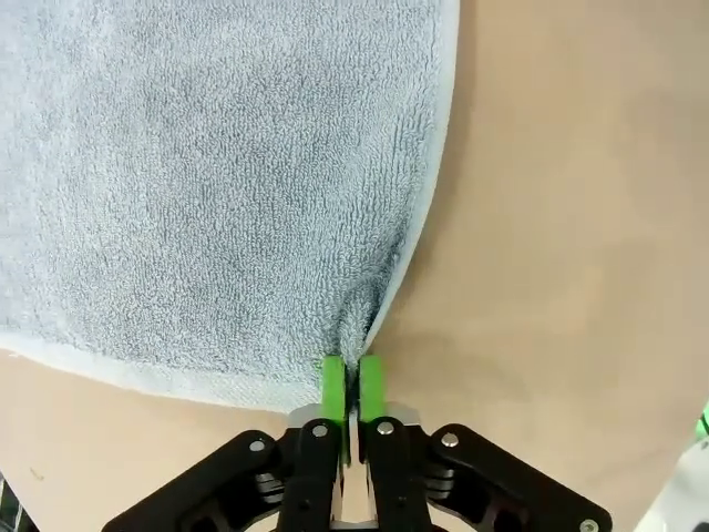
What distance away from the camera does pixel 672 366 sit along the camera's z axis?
149mm

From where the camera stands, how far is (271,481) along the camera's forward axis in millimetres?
93

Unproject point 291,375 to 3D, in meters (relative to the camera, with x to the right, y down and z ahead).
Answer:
(-0.027, 0.045, 0.172)

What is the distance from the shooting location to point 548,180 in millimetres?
133

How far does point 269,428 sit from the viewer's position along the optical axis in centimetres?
18.4

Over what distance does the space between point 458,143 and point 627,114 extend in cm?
7.1

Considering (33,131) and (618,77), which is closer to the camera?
(618,77)

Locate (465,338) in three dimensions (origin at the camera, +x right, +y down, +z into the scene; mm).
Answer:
(45, 26, 157)

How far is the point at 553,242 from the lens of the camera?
140 millimetres

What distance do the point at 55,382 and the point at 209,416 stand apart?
120mm

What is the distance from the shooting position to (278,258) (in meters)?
0.156

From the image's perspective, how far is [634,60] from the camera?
112 mm

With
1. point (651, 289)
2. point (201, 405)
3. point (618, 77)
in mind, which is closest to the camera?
point (618, 77)

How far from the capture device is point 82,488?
0.241 m

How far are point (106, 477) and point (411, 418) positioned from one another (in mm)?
250

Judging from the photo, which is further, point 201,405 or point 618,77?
point 201,405

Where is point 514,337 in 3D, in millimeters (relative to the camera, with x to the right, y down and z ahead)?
(66, 26, 154)

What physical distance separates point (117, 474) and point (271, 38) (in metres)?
0.280

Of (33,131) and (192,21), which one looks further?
(33,131)

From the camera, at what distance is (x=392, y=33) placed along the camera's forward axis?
0.407ft

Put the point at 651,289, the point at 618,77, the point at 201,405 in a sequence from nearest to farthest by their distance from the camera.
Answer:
the point at 618,77, the point at 651,289, the point at 201,405

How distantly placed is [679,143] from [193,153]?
199mm
